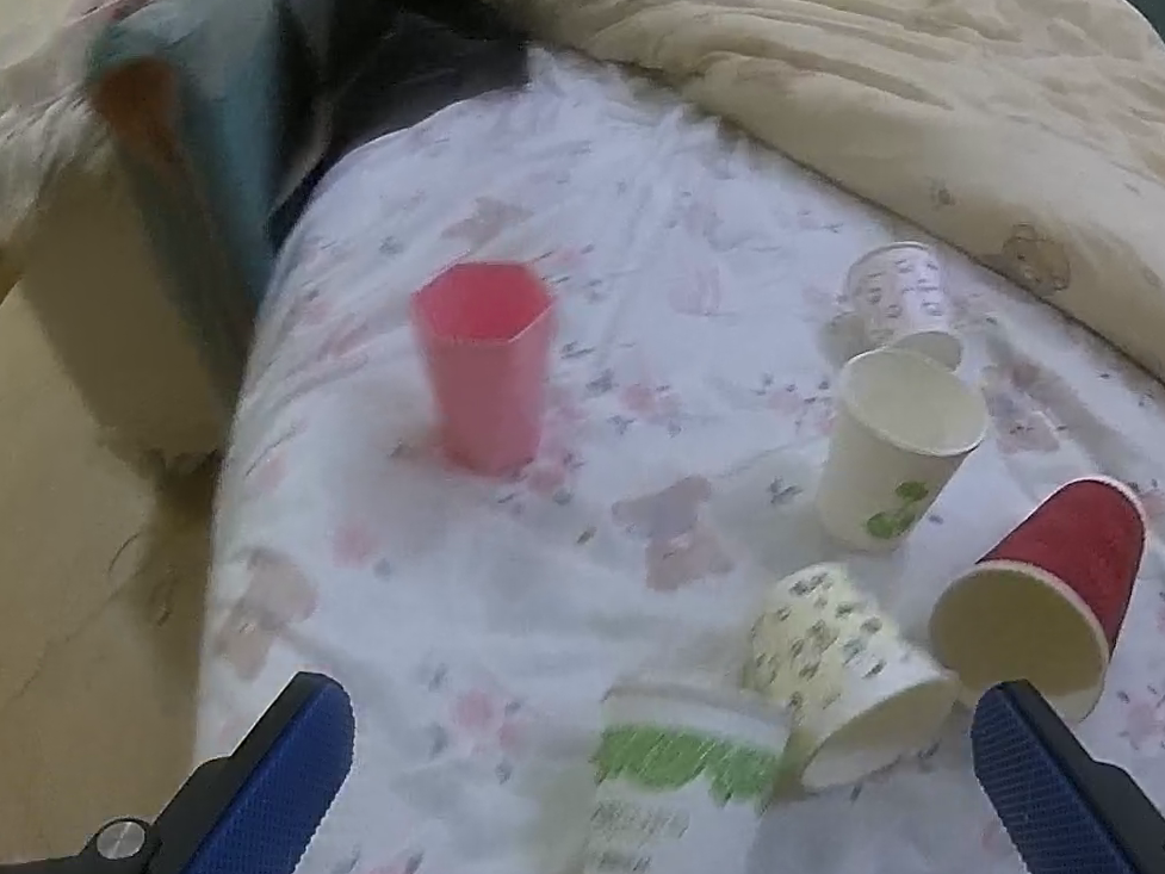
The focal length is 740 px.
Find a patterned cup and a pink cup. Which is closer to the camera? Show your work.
Patterned cup: pixel (846, 675), depth ≈ 24.9 cm
Pink cup: pixel (484, 377), depth ≈ 32.1 cm
Depths: 24.9 < 32.1
Answer: patterned cup
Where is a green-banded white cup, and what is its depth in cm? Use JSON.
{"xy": [675, 817], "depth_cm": 21.3}
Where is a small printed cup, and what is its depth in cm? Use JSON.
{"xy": [900, 303], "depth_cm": 41.6}
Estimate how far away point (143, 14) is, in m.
0.291
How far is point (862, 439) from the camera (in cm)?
30.9
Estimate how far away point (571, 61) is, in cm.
76.0
